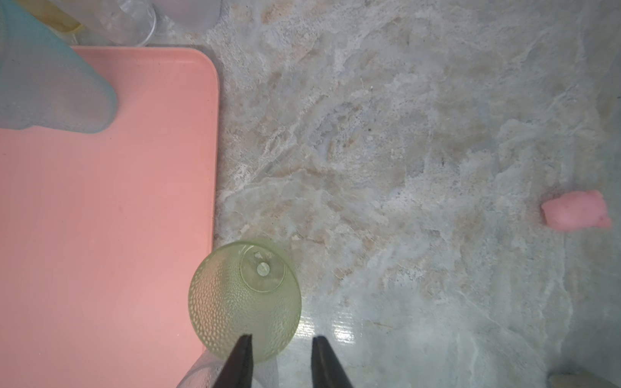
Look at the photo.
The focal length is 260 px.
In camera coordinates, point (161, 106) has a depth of 26.0 centimetres.
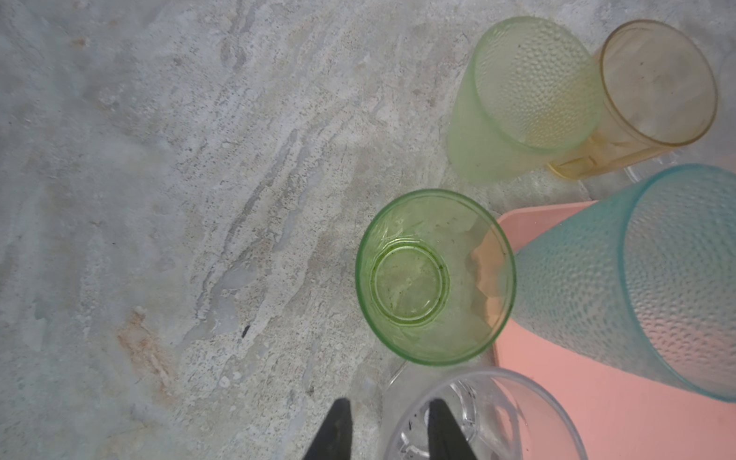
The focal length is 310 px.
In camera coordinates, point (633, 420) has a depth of 20.1 centimetres.
